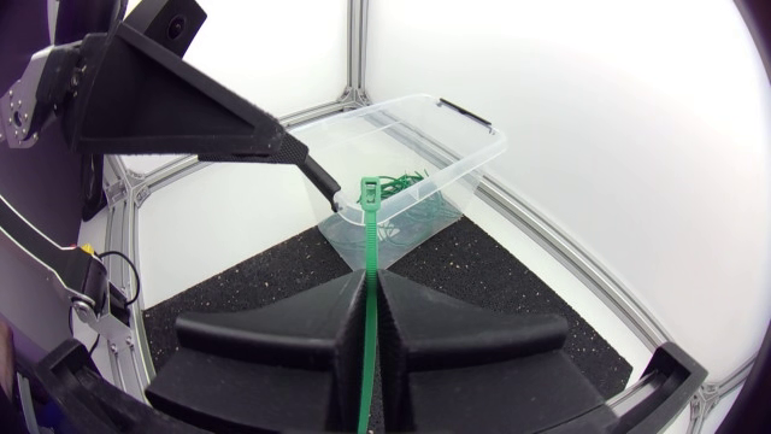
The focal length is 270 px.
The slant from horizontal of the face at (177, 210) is 0 degrees.
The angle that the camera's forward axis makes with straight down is 45 degrees.
